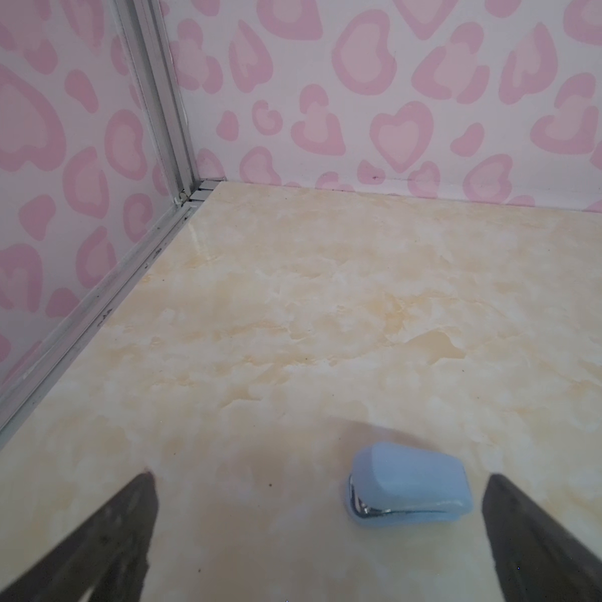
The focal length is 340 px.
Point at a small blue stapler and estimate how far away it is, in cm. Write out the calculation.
Position in the image: (407, 483)
Edges: (349, 486), (466, 477)
Size in the image = sqrt((466 - 349)**2 + (486 - 477)**2) = 117 px
Actual size ~ 5.9 cm
Depth = focal length * actual size / size in the image = 340 * 5.9 / 117 = 17.1 cm
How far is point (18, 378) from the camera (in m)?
0.297
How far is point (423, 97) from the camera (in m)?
0.380
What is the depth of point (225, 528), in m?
0.175
